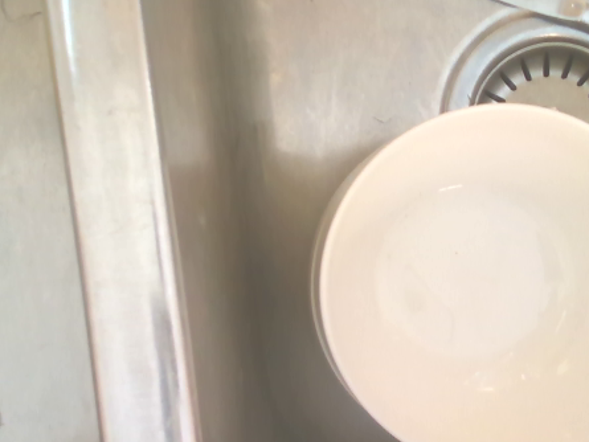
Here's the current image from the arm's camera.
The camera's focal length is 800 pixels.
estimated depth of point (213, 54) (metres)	0.41
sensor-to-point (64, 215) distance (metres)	0.43
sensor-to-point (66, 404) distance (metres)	0.44
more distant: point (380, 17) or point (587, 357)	point (380, 17)
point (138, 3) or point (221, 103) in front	point (138, 3)
